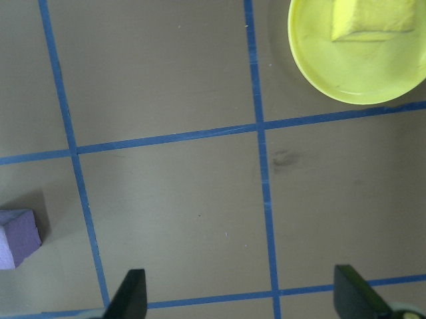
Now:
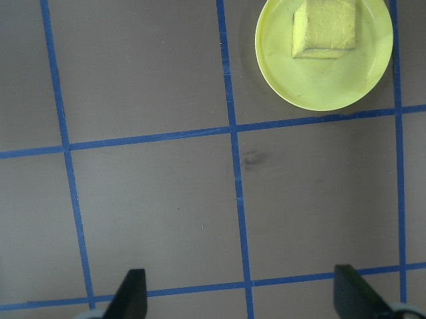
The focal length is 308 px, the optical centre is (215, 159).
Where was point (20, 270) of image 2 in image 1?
[33, 281]
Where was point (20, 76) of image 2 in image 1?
[17, 71]
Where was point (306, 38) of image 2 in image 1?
[354, 18]
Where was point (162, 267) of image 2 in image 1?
[183, 277]
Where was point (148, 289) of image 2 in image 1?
[168, 299]
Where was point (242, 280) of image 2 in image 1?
[269, 289]
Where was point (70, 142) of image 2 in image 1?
[77, 145]
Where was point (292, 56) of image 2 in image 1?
[331, 40]
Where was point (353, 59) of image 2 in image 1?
[403, 41]
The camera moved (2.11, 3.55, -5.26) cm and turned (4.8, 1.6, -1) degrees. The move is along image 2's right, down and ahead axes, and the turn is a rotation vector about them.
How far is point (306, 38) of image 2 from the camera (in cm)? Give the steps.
Match in image 1: (354, 18)
Lens distortion: small
Corrected for the turn = (354, 18) rotated by (-4.8, -1.6, 1) degrees = (341, 52)
Shift in x = 341 - 306 = 35 px
Pixels from centre = 341 - 215 = 126 px
Depth = (focal length * move right - pixels from centre * move ahead) / shift = (308 * 2.11 - 126 * (-5.26)) / 35 = (649.88 - (-662.76)) / 35 = 1312.64 / 35 = 37.5 cm
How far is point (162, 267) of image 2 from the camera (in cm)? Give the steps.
Match in image 1: (183, 277)
Lens distortion: small
Corrected for the turn = (183, 277) rotated by (-4.8, -1.6, 1) degrees = (171, 307)
Shift in y = 307 - 267 = 40 px
Pixels from centre = 307 - 159 = 148 px
Depth = (focal length * move down - pixels from centre * move ahead) / shift = (308 * 3.55 - 148 * (-5.26)) / 40 = (1093.4 - (-778.48)) / 40 = 1871.88 / 40 = 46.8 cm
